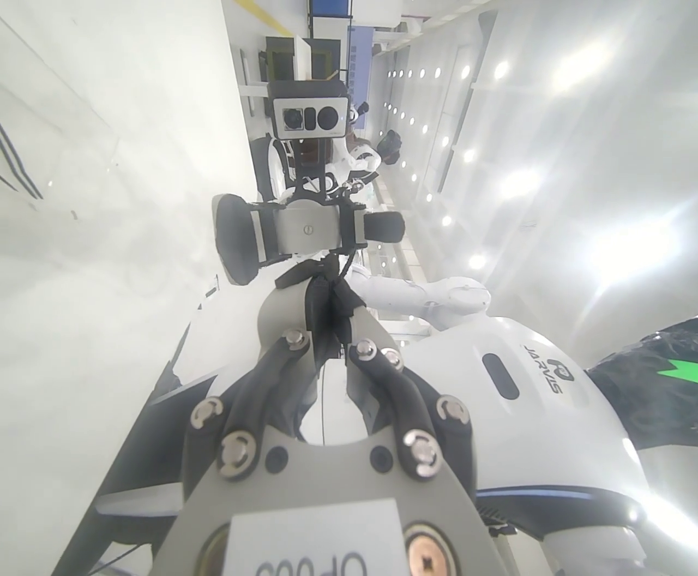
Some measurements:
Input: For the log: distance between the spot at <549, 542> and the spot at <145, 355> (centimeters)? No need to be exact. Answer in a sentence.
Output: A string stretched from the spot at <549, 542> to the spot at <145, 355> would measure 56 centimeters.
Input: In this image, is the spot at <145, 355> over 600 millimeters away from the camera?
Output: No.
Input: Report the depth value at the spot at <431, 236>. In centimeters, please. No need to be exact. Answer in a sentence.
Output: The spot at <431, 236> has a depth from the camera of 577 centimeters.
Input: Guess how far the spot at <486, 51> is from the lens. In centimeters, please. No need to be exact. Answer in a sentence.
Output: The camera sees the spot at <486, 51> at a depth of 439 centimeters.
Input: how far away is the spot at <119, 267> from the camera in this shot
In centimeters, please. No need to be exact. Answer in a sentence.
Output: The spot at <119, 267> appears at a camera distance of 26 centimeters.
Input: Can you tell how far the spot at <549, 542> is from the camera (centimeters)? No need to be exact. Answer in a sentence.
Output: Relative to the camera, the spot at <549, 542> sits at a depth of 31 centimeters.
